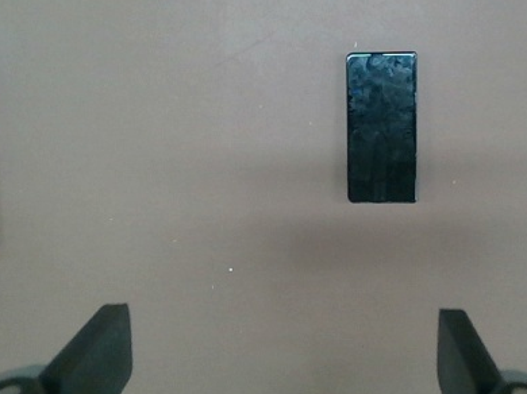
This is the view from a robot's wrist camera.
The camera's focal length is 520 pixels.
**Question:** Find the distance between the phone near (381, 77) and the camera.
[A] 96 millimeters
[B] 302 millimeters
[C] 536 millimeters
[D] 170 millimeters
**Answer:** C

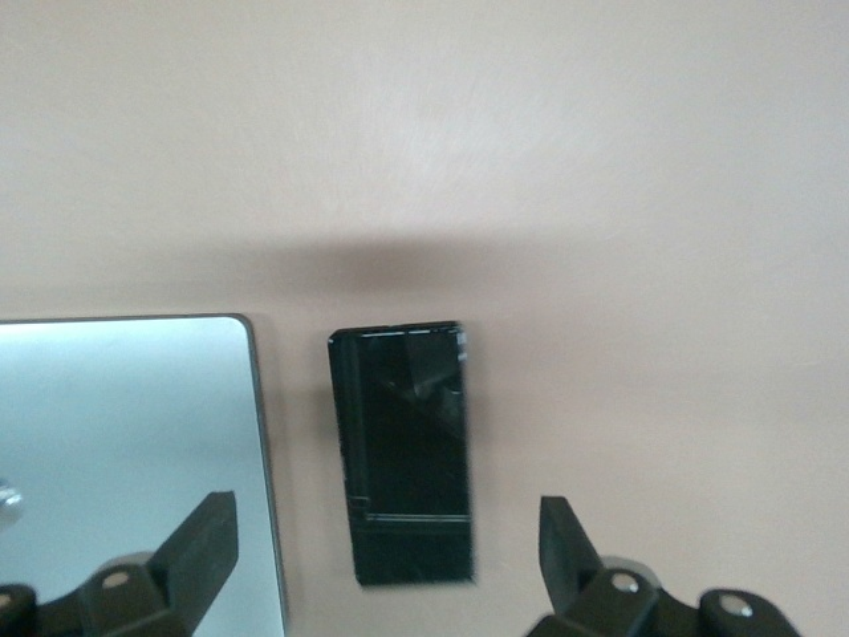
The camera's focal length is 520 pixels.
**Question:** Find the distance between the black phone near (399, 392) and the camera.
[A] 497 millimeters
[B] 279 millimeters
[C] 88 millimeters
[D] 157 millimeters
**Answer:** B

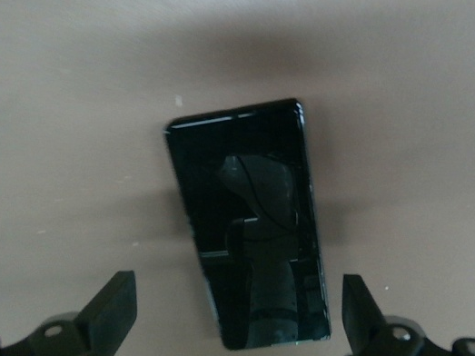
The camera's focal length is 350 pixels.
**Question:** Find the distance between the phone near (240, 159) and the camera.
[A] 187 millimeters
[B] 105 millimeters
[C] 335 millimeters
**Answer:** A

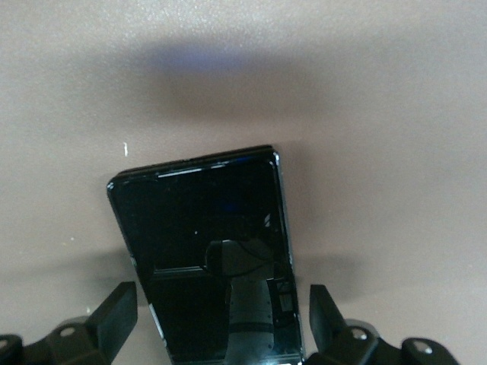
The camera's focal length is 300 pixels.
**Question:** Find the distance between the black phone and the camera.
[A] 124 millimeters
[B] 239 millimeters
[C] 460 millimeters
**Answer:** A

